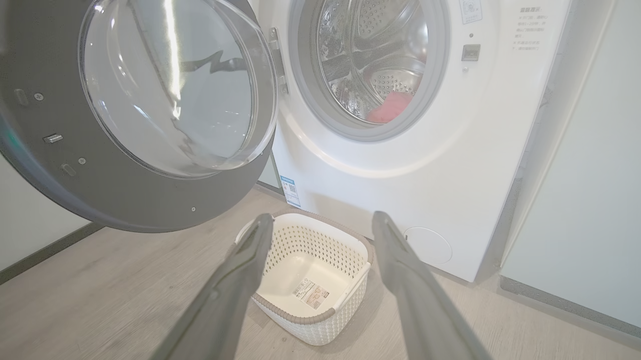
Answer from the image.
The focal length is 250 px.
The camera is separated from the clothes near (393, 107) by 647 mm.
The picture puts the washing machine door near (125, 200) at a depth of 309 mm.
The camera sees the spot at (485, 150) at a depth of 380 mm.
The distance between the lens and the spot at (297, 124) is 645 mm.
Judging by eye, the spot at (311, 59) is 577 mm from the camera.
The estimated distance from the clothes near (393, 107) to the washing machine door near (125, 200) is 602 mm.
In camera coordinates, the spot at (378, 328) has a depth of 506 mm.
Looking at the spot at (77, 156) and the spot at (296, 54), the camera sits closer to the spot at (77, 156).
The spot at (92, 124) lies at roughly 274 mm from the camera.
